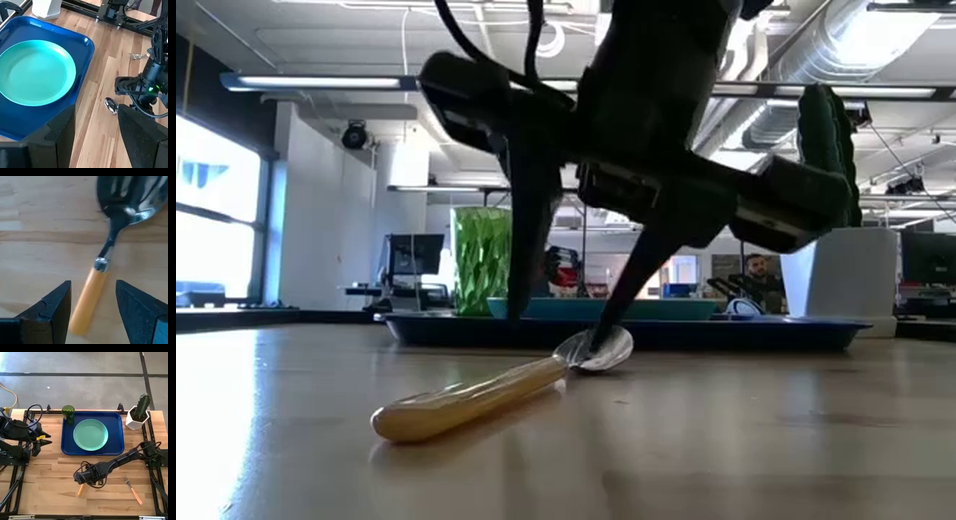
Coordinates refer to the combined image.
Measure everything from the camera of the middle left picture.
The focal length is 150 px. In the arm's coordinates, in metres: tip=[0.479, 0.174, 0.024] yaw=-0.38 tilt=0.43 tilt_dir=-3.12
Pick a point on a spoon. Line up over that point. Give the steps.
Spoon: at (119, 222)
Where the gripper would land: (103, 272)
Offset right in the image ≈ 0.008 m
Offset up in the image ≈ 0.043 m
Image right, in the arm's axes = (cos(yaw), sin(yaw)) = (cos(-0.38), sin(-0.38)) = (0.929, -0.371)
Image up, in the arm's axes = (-sin(yaw), cos(yaw)) = (0.371, 0.929)
Move = offset right × image right + offset up × image up = 0.008 × (0.929, -0.371) + 0.043 × (0.371, 0.929) = (0.023, 0.037) m
Goal = tip + move = (0.479, 0.174) + (0.023, 0.037) = (0.502, 0.211) m
Length of the move = √(0.023² + 0.037²) = 0.044 m
Lined up already (within 0.02 m)? 0.044 ≥ 0.02, so no
